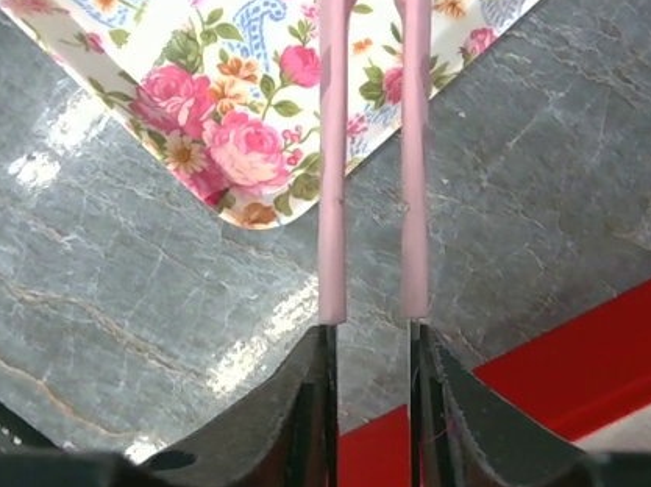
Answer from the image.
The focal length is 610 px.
How far forward must the end effector still travel before its fingertips draw level with the tray @ (x=192, y=36)?
A) 53 mm B) 113 mm
=> B)
Left or right: where is the tray @ (x=192, y=36) relative to the jaws?
A) left B) right
=> A)
